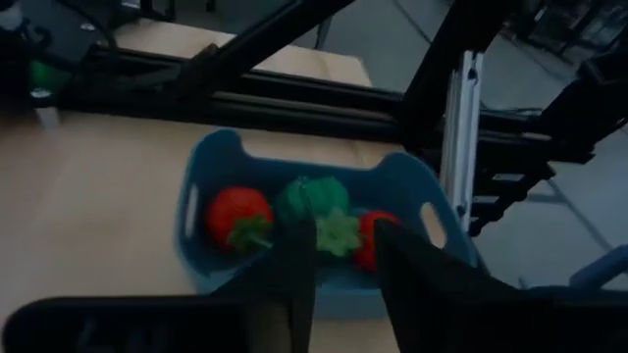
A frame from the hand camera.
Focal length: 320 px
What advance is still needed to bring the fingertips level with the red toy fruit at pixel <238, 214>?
Estimated 0.078 m.

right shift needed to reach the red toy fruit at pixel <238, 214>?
no

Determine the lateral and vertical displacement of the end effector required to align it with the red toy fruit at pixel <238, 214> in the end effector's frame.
Move the gripper 0.058 m to the left and 0.031 m down.

